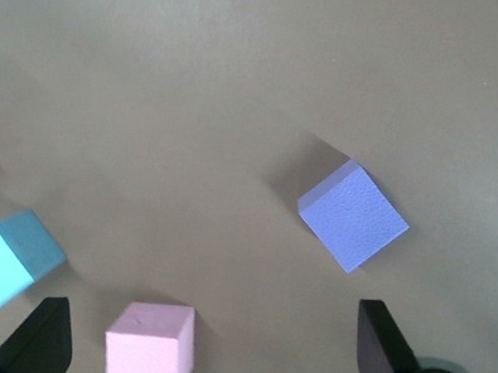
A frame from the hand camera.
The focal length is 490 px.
(1) If a laser pointer held at the blue block seen at (x=346, y=209) put its dot on the pink block seen at (x=149, y=342), in which direction across the image was it shining, left or right?
Solution: left
(2) If a laser pointer's dot moved from the blue block seen at (x=346, y=209) to the pink block seen at (x=149, y=342) on a screen displaying this picture, would it travel left or right?
Solution: left
(3) If the items were listed from top to bottom as they appear in the image, would the pink block seen at (x=149, y=342) come before the blue block seen at (x=346, y=209)?
Solution: no
